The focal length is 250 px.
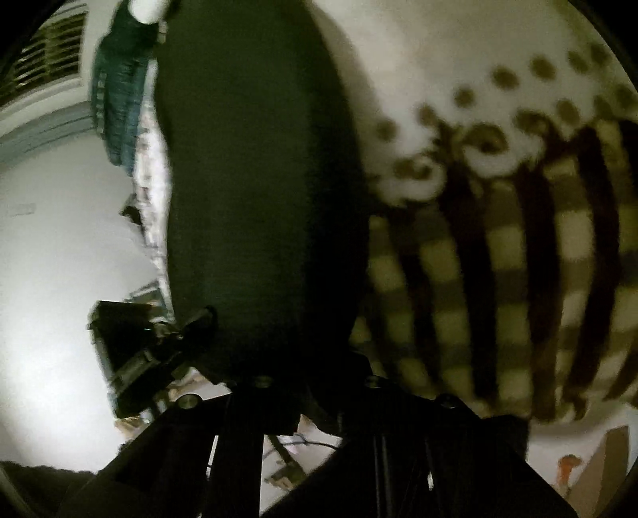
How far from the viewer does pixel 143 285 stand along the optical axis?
1707mm

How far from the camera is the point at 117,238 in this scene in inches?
61.03

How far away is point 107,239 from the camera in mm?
1487

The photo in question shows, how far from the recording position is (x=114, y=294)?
1.517 metres

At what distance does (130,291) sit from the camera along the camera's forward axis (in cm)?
162.7

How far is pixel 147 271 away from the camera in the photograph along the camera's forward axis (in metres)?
1.739

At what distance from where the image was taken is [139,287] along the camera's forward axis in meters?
1.683

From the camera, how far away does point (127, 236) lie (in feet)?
5.284
